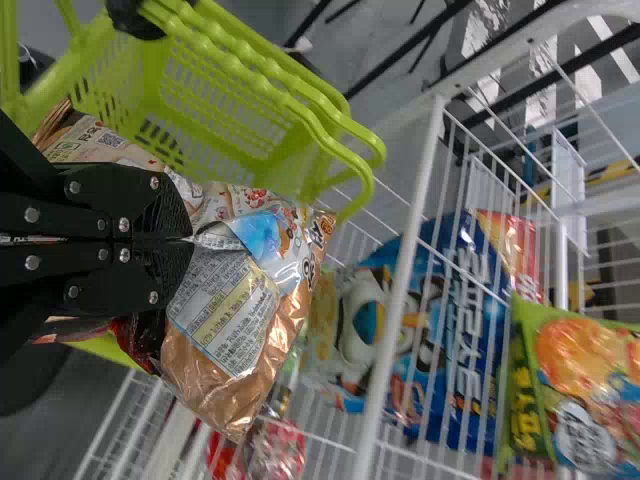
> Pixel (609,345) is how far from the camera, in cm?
32.7
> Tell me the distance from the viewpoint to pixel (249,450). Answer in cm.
54.8
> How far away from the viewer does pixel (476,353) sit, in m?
0.418
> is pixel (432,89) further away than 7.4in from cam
yes
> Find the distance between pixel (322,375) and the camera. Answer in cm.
50.3
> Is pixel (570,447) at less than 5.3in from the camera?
no
